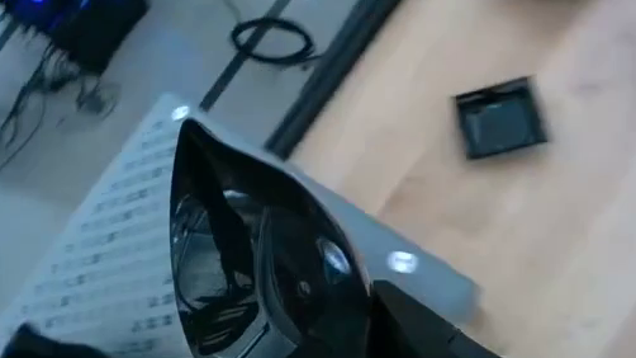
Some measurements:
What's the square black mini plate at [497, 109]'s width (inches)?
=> 2.4 in
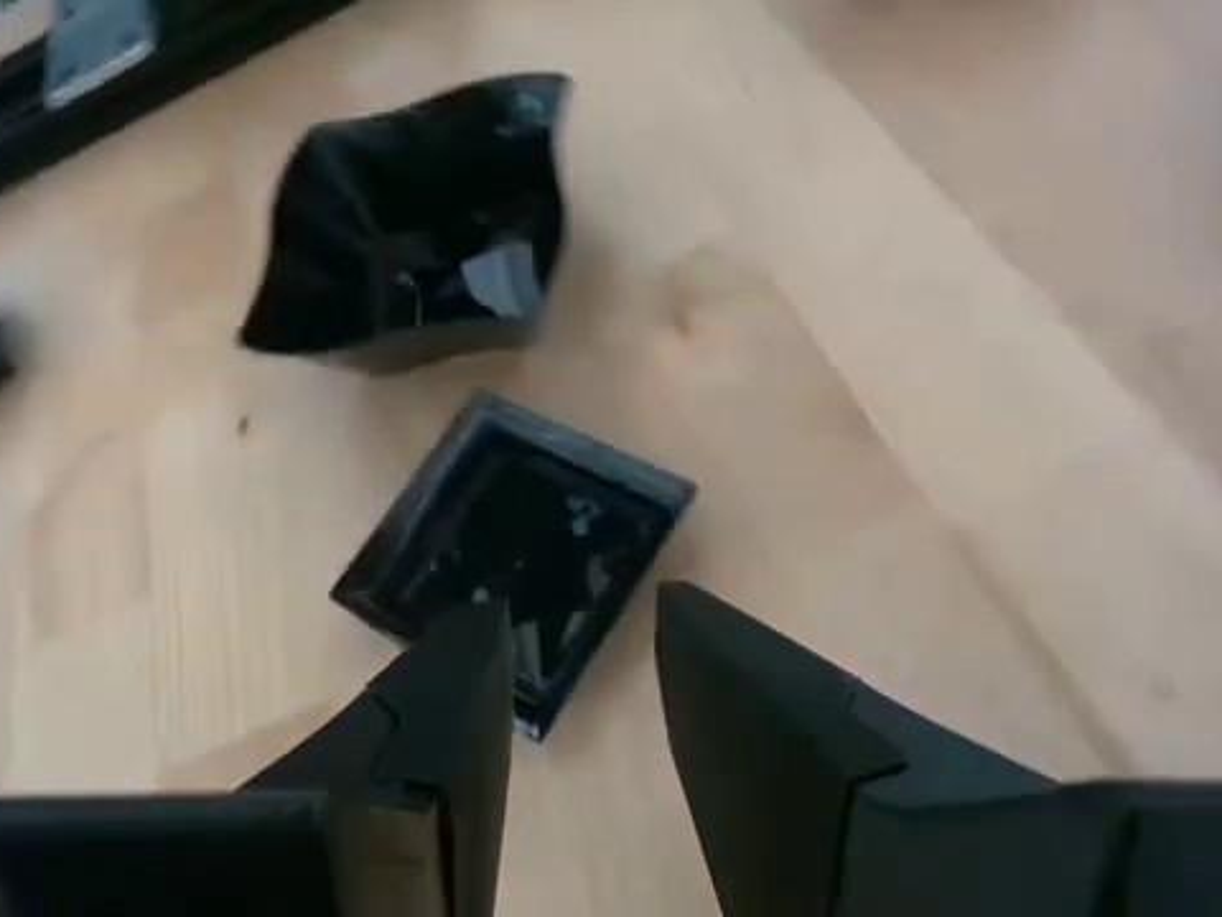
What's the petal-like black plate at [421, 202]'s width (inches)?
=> 3.1 in
